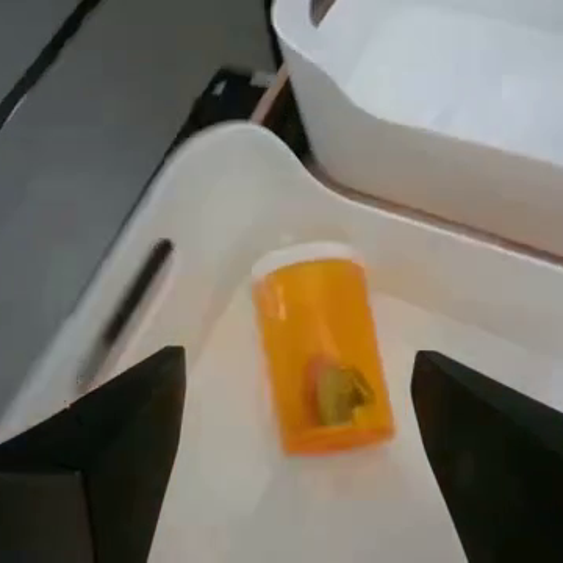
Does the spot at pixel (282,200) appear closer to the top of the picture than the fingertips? Yes.
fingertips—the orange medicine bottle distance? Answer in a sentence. The orange medicine bottle sits 0.064 m from the gripper's fingertips.
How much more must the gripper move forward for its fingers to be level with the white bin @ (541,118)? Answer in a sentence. Along the tool axis, the white bin @ (541,118) sits beyond the tool tip by 0.148 m.
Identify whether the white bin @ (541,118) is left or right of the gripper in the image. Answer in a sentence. With the gripper as reference, the white bin @ (541,118) sits to the right.
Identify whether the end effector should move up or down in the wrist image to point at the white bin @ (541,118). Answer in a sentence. For the jaws to point directly at the white bin @ (541,118), the camera frame direction is up.
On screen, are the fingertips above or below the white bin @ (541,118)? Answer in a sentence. The fingertips appear below the white bin @ (541,118) in the picture.
